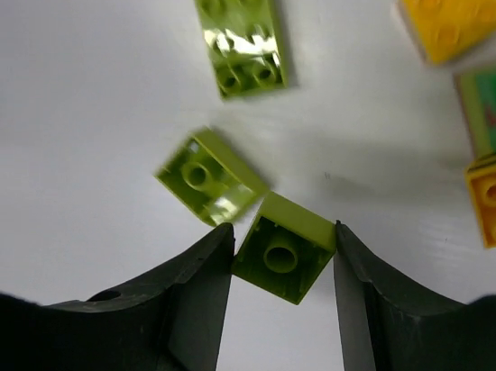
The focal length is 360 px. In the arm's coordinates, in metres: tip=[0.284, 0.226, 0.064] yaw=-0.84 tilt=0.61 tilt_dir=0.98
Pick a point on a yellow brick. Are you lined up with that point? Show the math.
Yellow brick: pixel (451, 4)
Spot straight below the gripper: (282, 232)
Error right in the image ~ 0.062 m
Error up in the image ~ 0.091 m
Image right, in the arm's axes = (cos(yaw), sin(yaw)) = (cos(-0.84), sin(-0.84)) = (0.667, -0.745)
Image up, in the arm's axes = (-sin(yaw), cos(yaw)) = (0.745, 0.667)
Move = error right * image right + error up * image up = 0.062 * (0.667, -0.745) + 0.091 * (0.745, 0.667) = (0.109, 0.015) m
Goal = tip + move = (0.284, 0.226) + (0.109, 0.015) = (0.393, 0.241) m
Length of the move = sqrt(0.109**2 + 0.015**2) = 0.110 m
Lined up (within 0.02 m)? 0.110 >= 0.02, so no
